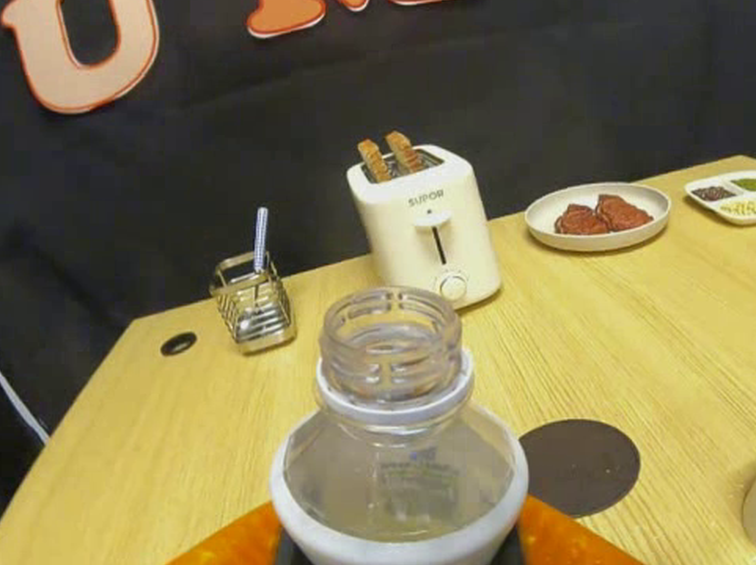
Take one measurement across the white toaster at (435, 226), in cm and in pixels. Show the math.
Real size ≈ 12.0 cm
Edges: (371, 247), (484, 211)
Apparent size = sqrt((484 - 371)^2 + (247 - 211)^2) = 119 px
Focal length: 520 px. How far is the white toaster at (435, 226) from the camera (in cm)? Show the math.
Depth = focal length * real size / apparent size = 520 * 12.0 / 119 = 52.4 cm
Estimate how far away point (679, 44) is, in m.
0.74
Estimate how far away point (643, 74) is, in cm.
75.3
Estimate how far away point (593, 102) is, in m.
0.76
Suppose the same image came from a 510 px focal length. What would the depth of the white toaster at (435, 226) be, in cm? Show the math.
Depth = focal length * real size / apparent size = 510 * 12.0 / 119 = 51.4 cm
